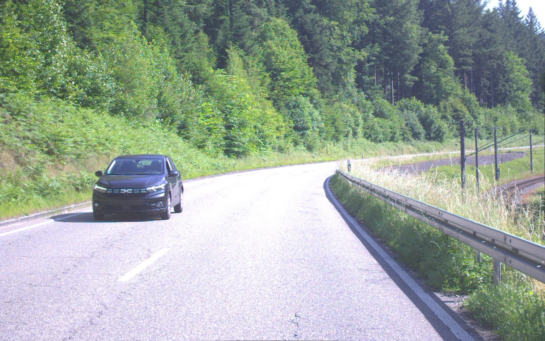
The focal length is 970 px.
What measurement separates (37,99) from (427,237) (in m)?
22.2

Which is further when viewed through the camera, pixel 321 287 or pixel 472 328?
pixel 321 287

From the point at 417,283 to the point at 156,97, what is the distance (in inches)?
1965

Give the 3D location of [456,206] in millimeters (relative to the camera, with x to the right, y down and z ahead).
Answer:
(2538, 538, 13272)

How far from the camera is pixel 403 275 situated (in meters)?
12.4

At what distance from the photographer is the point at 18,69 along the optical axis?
3339 cm

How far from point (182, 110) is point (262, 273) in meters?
55.0

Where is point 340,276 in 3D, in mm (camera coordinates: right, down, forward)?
(893, 1394, 12479)

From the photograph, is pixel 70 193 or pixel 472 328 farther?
pixel 70 193

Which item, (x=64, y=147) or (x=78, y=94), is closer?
(x=64, y=147)

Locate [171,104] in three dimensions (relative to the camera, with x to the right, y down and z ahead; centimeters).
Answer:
(-681, -423, 6662)

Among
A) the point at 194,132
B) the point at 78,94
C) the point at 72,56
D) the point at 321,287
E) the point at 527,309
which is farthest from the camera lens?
the point at 194,132

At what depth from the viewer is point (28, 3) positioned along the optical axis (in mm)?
31842

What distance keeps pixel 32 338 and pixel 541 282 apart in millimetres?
4340

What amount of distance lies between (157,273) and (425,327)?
14.9ft

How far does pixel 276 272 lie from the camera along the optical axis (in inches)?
503

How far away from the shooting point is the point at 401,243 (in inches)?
615

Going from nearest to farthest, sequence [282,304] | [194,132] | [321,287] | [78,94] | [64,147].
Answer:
[282,304]
[321,287]
[64,147]
[78,94]
[194,132]

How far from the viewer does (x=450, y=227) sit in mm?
12986

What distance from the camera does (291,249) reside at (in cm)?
1577

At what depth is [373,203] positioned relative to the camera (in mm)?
23730

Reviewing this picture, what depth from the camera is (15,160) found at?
25.2 m

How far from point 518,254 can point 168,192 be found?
557 inches
